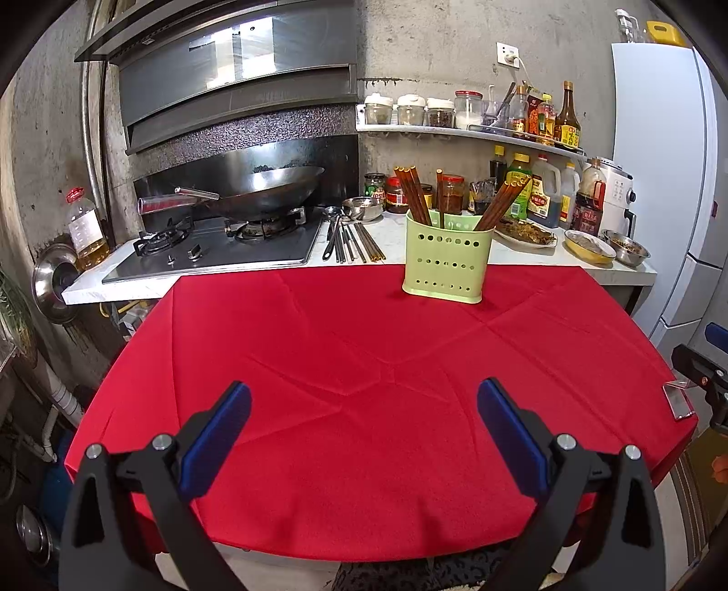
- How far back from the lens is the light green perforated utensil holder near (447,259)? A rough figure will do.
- 0.43 m
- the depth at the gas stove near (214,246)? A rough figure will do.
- 0.69 m
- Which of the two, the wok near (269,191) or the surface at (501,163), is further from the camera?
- The surface at (501,163)
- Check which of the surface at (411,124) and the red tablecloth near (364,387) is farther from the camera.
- The surface at (411,124)
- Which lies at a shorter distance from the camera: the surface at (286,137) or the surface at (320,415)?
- The surface at (320,415)
